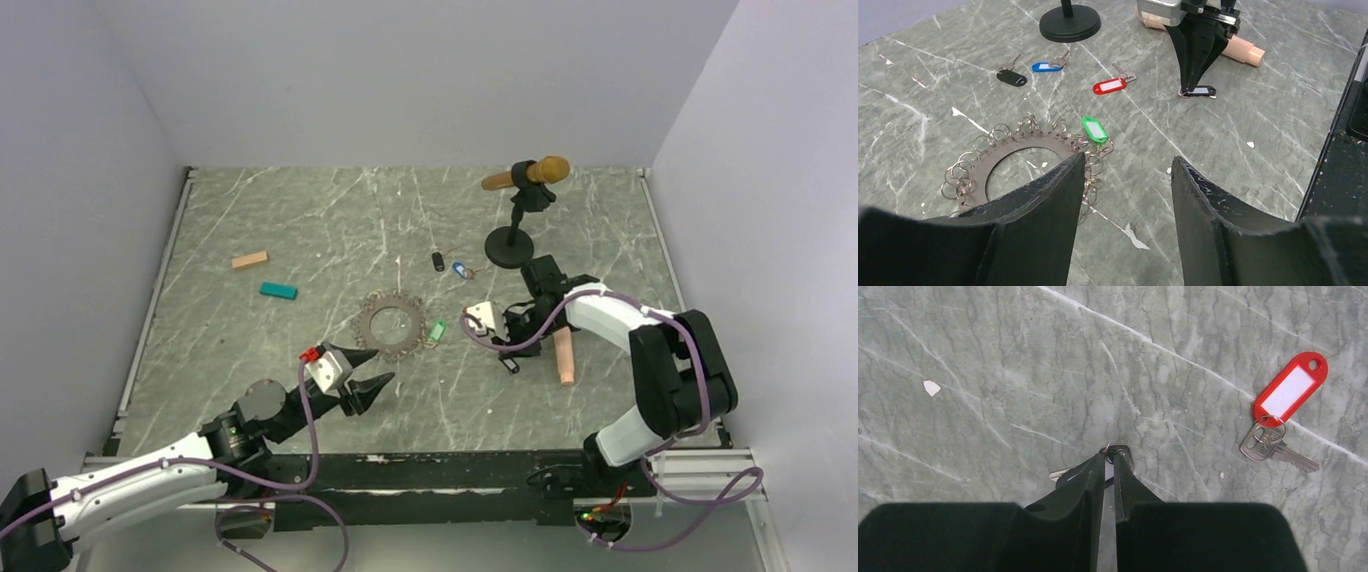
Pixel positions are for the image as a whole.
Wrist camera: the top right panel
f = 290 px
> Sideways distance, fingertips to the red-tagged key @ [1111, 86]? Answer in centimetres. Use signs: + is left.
3.6
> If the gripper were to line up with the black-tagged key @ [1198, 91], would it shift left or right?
right
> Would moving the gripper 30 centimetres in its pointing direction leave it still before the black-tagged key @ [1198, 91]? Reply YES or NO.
NO
